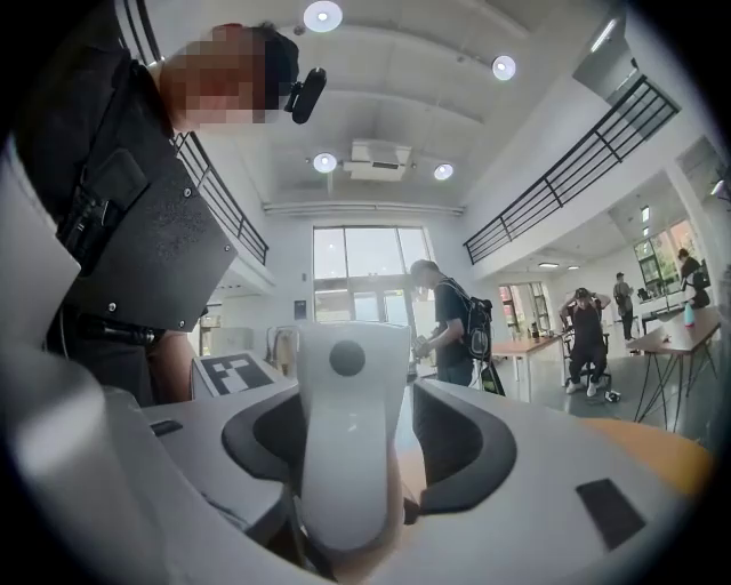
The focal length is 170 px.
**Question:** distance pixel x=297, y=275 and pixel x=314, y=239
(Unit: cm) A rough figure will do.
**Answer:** Estimated: 166 centimeters.

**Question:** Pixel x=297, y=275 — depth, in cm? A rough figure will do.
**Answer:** Its depth is about 556 centimeters.

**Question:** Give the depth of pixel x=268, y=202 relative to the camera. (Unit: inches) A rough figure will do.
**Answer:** Its depth is about 216 inches.

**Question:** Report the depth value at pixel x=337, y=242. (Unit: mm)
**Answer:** Its depth is about 6403 millimeters.

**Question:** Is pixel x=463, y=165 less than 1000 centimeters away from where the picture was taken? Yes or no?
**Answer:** Yes.

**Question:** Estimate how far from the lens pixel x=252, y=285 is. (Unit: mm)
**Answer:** Looks like 4135 millimeters.

